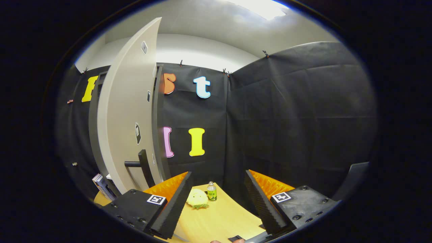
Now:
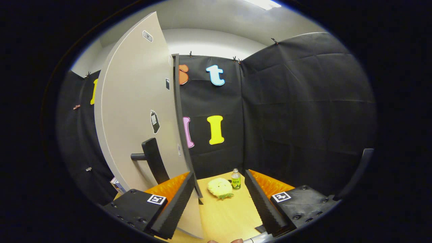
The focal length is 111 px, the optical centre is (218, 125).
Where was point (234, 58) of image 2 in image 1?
[224, 70]
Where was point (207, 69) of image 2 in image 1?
[194, 80]
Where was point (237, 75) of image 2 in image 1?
[224, 88]
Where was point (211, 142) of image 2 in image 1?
[191, 154]
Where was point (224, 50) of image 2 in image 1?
[214, 60]
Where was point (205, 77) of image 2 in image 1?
[191, 88]
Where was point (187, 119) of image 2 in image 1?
[168, 129]
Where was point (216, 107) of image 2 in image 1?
[199, 119]
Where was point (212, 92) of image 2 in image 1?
[196, 104]
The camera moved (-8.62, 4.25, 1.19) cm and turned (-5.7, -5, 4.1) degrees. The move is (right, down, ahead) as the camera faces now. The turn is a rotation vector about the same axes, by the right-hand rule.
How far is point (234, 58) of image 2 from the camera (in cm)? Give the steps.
Same point in image 1: (224, 70)
Lens distortion: too large to triangulate
Depth ~ 116.8 cm
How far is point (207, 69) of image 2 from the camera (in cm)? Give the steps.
Same point in image 1: (194, 80)
Lens distortion: too large to triangulate
Depth ~ 102.1 cm
